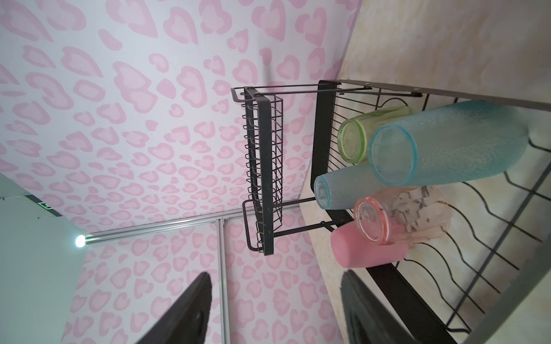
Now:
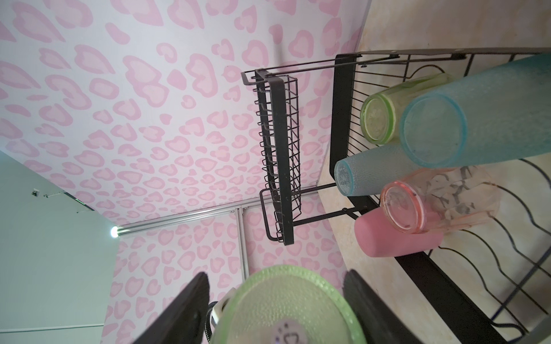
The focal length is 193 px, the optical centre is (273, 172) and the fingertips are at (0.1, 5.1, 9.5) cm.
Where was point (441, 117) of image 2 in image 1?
[400, 144]
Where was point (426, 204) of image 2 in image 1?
[392, 218]
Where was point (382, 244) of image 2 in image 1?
[355, 256]
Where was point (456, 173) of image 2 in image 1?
[417, 192]
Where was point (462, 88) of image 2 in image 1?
[414, 122]
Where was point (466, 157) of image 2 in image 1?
[418, 178]
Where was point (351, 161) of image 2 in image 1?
[329, 177]
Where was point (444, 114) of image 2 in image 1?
[402, 141]
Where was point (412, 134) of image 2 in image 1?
[377, 156]
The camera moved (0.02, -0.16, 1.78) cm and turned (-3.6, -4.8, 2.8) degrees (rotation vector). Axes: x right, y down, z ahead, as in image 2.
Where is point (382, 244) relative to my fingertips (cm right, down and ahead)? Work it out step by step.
Same point in image 1: (355, 256)
Lens distortion: small
Corrected for the turn = (355, 256) rotated by (3.6, 4.8, -2.8) degrees = (376, 241)
Parallax in x = 376 − 382 = -6 px, too small to triangulate
Depth by eye ≈ 28.3 cm
Right of the camera ≈ 16.0 cm
Down from the camera ≈ 9.9 cm
From the fingertips = (right, down, depth) − fingertips = (16.0, 9.9, 28.3) − (0.1, 5.1, 9.5) = (15.9, 4.8, 18.8) cm
Between the fingers? no
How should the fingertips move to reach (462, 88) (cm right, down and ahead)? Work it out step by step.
Same point in image 1: (414, 122)
Lens distortion: small
Corrected for the turn = (414, 122) rotated by (3.6, 4.8, -2.8) degrees = (441, 97)
Parallax in x = 441 − 462 = -21 px
Pixels from centre = 441 − 273 = 168 px
Depth = (focal length × move right − pixels from centre × move ahead) / parallax = (193 × 0.02 − 168 × 1.78) / (-21) = (3.86 − 299.04) / (-21) = -295.18 / (-21) = 14.1 cm
Right of the camera ≈ 13.9 cm
Down from the camera ≈ -5.7 cm
From the fingertips = (right, down, depth) − fingertips = (13.9, -5.7, 14.1) − (0.1, 5.1, 9.5) = (13.8, -10.8, 4.6) cm
Between the fingers? no
